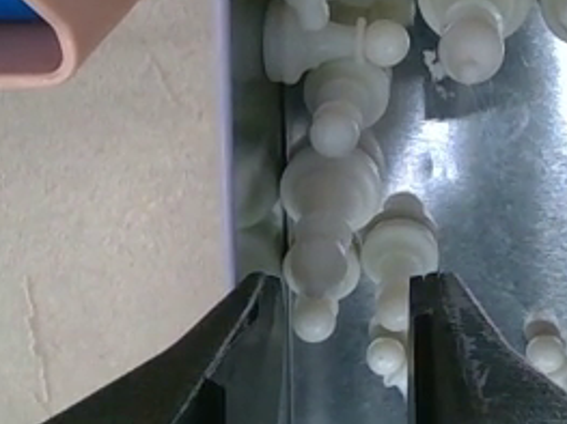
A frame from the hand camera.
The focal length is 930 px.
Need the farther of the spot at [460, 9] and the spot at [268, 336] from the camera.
The spot at [460, 9] is farther.
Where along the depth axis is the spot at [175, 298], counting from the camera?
Depth: 0.211 metres.
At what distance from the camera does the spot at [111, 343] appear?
0.221 metres, roughly.
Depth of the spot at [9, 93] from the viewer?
0.190 metres from the camera.
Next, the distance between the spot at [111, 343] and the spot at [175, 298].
It comes to 0.021 metres.
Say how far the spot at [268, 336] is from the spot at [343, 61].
Straight line: 0.059 metres.
